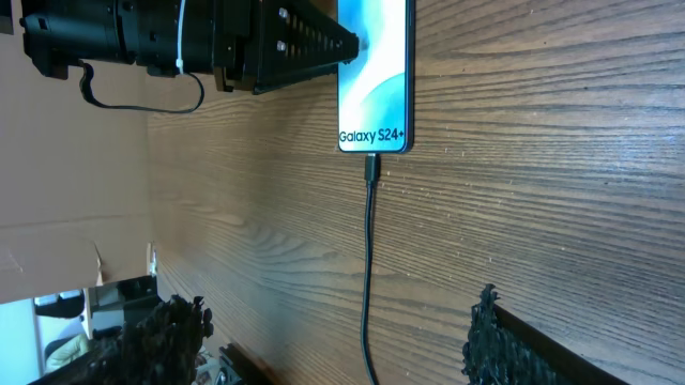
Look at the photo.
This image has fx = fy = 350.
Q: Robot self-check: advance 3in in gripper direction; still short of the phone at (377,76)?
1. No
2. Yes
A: 2
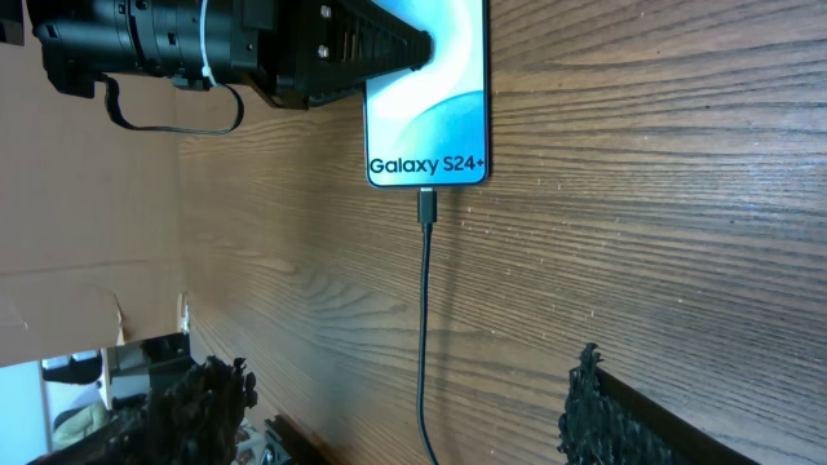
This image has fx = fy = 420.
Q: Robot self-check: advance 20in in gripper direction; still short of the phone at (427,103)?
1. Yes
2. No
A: 2
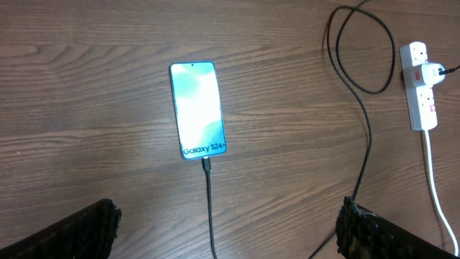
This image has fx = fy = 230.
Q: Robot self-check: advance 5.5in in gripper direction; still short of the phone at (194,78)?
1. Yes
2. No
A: 1
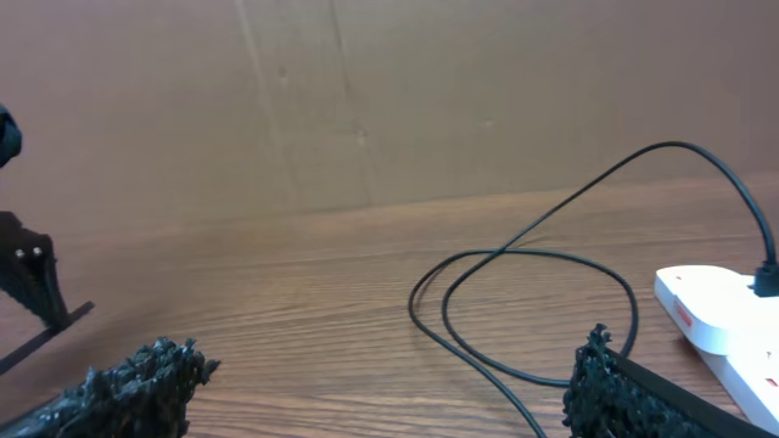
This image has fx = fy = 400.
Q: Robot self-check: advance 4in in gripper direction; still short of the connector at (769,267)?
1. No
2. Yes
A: 2
